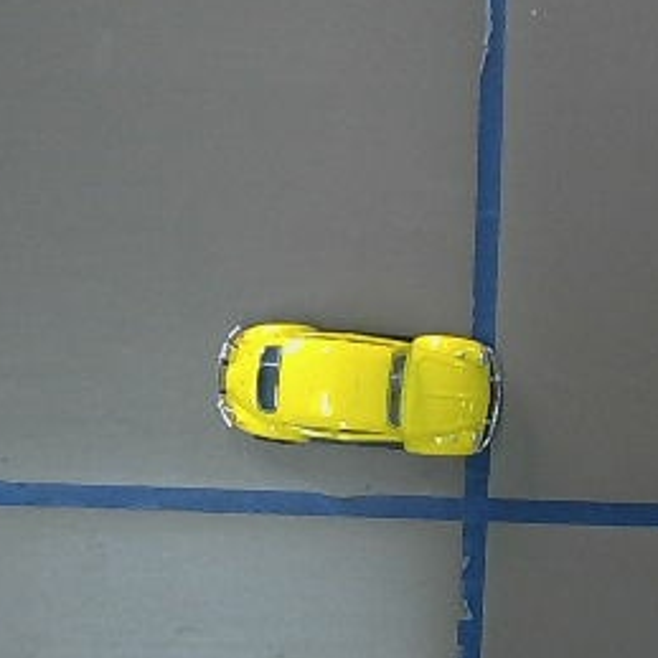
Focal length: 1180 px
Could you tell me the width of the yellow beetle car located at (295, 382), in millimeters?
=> roughly 41 mm
